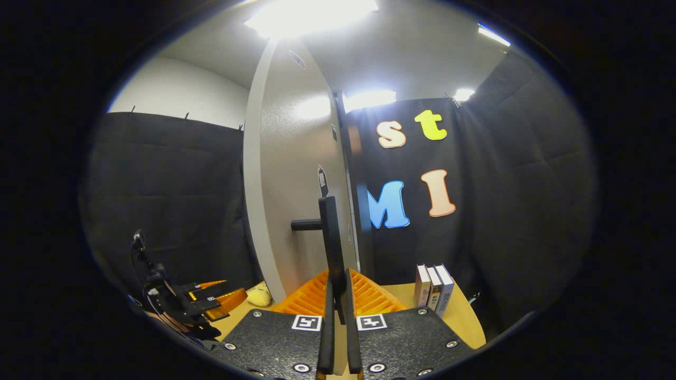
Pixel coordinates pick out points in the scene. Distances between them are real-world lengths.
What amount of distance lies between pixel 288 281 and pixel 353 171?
366mm

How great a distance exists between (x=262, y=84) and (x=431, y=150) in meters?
1.09

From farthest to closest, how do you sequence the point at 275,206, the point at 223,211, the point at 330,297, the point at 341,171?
the point at 223,211 > the point at 341,171 > the point at 275,206 > the point at 330,297

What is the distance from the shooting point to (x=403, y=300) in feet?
1.93

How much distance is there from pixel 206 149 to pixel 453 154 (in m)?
1.78

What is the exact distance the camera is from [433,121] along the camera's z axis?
3.192 feet

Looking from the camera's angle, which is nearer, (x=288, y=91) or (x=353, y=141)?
(x=288, y=91)

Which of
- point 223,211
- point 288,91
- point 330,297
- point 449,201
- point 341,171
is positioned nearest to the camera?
point 330,297

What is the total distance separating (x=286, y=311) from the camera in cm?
7.4

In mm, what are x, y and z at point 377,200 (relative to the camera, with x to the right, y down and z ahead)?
(231, 42, 1000)

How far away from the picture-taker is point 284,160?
0.14m

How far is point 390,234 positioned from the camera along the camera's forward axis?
0.94m

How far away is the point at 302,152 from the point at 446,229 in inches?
38.49

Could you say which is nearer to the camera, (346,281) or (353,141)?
(346,281)

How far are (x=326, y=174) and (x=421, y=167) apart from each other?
87.5cm

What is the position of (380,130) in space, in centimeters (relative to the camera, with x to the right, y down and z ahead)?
(29.3, -51.2, 109.3)

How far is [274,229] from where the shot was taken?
0.364 ft

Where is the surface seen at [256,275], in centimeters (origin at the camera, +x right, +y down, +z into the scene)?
(-54.8, 61.9, 91.4)

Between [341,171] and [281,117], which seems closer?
[281,117]

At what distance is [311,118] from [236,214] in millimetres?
1145

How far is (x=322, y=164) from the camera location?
0.842 ft

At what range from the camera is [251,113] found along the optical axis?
0.11 metres

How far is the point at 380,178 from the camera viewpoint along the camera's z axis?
1019 millimetres
